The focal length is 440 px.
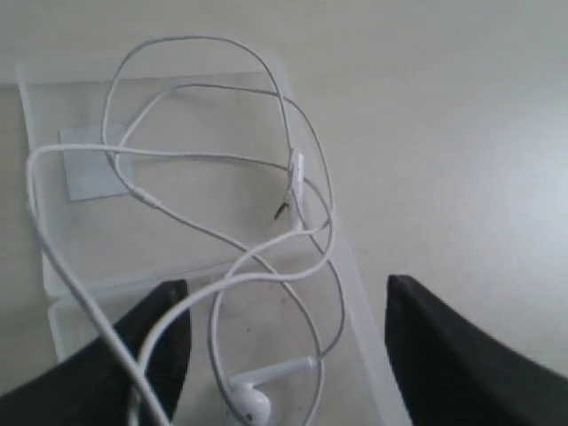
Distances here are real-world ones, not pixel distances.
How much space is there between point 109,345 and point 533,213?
0.23 m

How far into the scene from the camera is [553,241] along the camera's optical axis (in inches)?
9.17

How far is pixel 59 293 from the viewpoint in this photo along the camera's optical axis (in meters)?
0.15

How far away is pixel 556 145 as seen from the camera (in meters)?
0.26

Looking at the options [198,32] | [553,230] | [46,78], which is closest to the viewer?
[46,78]

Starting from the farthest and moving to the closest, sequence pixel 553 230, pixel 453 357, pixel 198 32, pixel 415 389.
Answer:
pixel 553 230 → pixel 198 32 → pixel 415 389 → pixel 453 357

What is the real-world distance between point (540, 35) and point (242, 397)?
0.30m

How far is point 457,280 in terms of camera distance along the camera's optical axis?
205 mm

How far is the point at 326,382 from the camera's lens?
0.17 metres

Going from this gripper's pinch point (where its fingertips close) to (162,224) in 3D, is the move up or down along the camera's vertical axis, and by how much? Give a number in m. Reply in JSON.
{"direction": "up", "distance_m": 0.020}

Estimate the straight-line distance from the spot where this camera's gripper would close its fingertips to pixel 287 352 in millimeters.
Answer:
57

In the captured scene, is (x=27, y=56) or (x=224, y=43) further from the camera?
(x=224, y=43)

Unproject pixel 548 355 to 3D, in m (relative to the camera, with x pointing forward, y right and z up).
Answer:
(0.205, 0.124, -0.076)

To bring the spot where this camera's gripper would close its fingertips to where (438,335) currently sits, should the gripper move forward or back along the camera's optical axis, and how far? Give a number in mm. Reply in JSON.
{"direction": "back", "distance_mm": 34}

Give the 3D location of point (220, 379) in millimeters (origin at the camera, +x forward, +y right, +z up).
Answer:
(156, -22, -66)

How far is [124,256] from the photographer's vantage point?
6.44 inches

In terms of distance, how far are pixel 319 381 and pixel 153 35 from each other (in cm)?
16.8

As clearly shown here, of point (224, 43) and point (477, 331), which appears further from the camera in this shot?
point (224, 43)

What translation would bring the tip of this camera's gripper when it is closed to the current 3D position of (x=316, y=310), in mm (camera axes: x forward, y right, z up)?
(59, 12, -16)

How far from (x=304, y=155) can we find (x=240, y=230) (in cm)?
4.9

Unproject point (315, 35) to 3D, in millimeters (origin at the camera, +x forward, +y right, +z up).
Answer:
(237, 18, 85)

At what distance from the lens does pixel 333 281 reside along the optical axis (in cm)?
18.6

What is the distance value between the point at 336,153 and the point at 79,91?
0.12 metres

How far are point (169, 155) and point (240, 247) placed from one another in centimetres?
4.9

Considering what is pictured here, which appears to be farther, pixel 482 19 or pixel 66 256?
pixel 482 19

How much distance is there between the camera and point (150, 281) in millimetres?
163

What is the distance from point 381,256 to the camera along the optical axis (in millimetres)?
198
